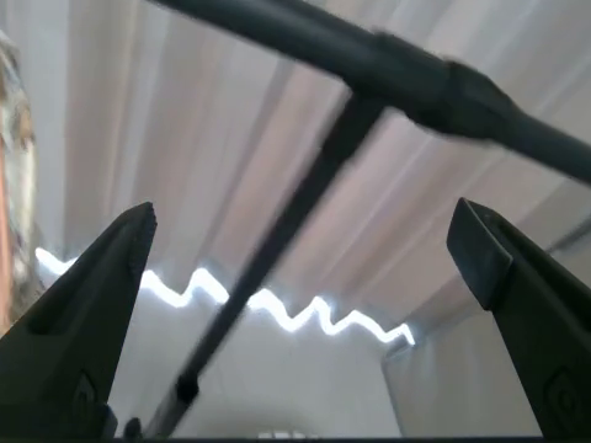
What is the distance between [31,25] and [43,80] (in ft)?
0.38

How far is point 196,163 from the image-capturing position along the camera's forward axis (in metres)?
1.01

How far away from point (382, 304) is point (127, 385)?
90.7 centimetres

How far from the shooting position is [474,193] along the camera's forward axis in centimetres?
106.4

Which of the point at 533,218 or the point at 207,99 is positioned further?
the point at 533,218

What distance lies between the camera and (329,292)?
1.46 m

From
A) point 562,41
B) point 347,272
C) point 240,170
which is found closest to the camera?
point 562,41

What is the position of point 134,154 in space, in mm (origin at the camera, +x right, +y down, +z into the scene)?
(-411, -172, 991)

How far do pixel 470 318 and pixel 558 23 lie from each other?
2.823 feet

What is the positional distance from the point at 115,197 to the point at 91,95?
0.34m

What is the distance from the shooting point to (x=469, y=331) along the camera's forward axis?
1.26m

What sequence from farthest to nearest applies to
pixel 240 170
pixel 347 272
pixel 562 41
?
1. pixel 347 272
2. pixel 240 170
3. pixel 562 41

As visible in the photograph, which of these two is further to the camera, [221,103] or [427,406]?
[427,406]

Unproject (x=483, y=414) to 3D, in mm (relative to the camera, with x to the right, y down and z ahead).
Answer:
(529, 545, 1142)

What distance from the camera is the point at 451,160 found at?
1.00 metres

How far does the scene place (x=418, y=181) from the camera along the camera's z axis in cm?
105.6

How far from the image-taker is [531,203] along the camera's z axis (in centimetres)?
108.9

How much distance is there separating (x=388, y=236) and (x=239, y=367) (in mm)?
634

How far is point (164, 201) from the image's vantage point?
3.657 ft

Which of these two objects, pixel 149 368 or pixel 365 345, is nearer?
pixel 149 368

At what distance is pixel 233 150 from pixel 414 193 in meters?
0.49

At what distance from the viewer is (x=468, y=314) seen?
1.28m

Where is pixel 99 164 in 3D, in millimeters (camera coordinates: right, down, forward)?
(-515, -150, 1009)
